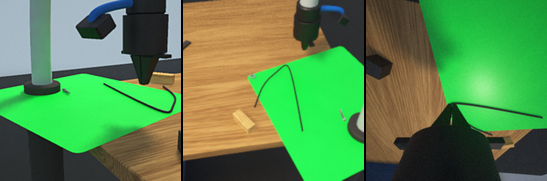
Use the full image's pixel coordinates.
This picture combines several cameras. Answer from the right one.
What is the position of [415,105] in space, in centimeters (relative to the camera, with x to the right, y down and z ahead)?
(-11.0, 4.2, 21.7)

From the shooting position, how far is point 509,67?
0.152 metres

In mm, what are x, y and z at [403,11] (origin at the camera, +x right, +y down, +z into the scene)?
(-75, -112, 114)

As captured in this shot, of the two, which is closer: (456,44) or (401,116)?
(456,44)

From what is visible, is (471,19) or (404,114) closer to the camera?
(471,19)

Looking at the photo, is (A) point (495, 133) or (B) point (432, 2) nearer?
(B) point (432, 2)

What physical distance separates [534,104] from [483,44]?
0.201 m

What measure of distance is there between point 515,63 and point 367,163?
89.3cm

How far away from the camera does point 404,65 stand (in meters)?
0.156

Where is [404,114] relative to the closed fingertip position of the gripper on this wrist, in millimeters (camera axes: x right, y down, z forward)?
(-147, 48, 112)

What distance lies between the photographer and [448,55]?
5.66 inches

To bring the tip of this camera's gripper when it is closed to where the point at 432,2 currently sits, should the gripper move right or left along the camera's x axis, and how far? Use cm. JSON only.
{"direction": "left", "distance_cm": 2.5}

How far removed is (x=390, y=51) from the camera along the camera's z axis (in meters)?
0.143

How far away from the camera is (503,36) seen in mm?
126

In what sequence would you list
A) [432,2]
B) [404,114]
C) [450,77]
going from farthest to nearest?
[404,114]
[450,77]
[432,2]

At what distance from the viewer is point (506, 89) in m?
0.180

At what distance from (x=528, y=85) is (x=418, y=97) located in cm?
25.5

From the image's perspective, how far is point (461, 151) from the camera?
0.148 ft

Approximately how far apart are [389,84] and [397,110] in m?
0.087

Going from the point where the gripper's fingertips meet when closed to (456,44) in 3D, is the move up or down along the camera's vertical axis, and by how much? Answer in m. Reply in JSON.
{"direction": "up", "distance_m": 0.102}

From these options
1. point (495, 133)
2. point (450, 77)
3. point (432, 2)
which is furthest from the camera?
point (495, 133)

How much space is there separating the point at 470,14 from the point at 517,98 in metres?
0.199

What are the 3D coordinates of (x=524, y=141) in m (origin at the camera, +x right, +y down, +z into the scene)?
(1.696, 1.277, 1.987)

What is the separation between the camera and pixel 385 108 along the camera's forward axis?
226 mm

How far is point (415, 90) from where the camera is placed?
18.8 cm

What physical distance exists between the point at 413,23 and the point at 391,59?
0.079 meters

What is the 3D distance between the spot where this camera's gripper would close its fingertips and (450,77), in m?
0.067
